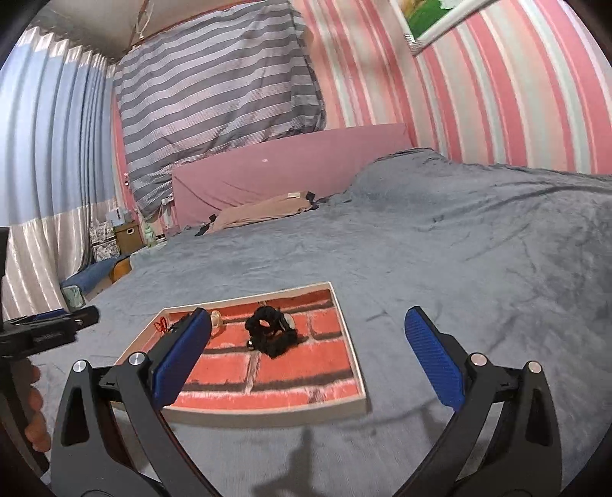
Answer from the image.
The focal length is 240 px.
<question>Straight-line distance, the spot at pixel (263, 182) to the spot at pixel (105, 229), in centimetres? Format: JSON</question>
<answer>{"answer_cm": 142.1}</answer>
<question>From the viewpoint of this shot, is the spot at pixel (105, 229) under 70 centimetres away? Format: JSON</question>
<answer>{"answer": false}</answer>
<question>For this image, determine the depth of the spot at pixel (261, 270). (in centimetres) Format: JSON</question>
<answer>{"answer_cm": 59.2}</answer>
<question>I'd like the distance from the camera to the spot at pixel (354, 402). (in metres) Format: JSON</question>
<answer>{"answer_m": 0.157}</answer>
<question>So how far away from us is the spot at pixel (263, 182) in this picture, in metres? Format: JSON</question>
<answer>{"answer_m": 1.699}</answer>
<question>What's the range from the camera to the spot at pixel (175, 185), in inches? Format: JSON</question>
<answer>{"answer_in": 66.2}</answer>
